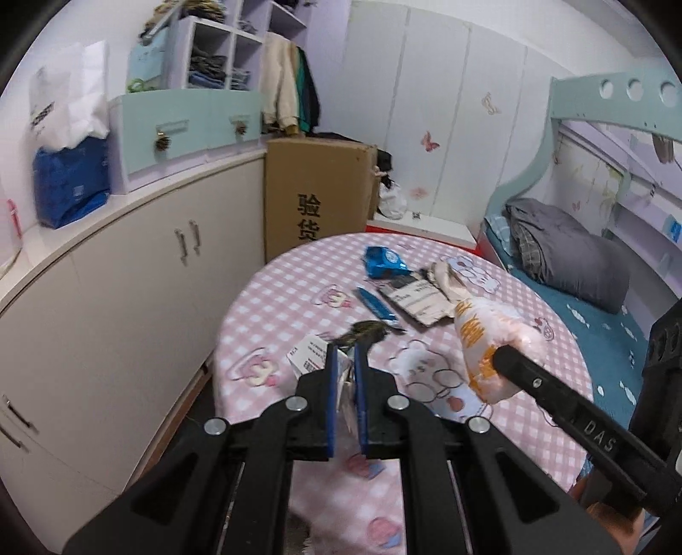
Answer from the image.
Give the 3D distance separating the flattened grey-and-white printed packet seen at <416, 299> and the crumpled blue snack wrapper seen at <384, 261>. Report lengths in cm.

They're about 8.4 centimeters apart.

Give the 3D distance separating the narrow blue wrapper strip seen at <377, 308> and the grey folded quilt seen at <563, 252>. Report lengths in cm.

They're about 122.8 centimeters apart.

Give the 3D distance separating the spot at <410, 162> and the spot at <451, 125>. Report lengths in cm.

They're about 38.3 centimeters apart.

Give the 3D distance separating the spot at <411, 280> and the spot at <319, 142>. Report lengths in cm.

They're about 84.0 centimeters apart.

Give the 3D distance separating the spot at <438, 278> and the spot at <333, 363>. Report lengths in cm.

They're about 32.6 centimeters apart.

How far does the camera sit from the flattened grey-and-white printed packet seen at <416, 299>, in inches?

It's roughly 14.0 inches from the lens.

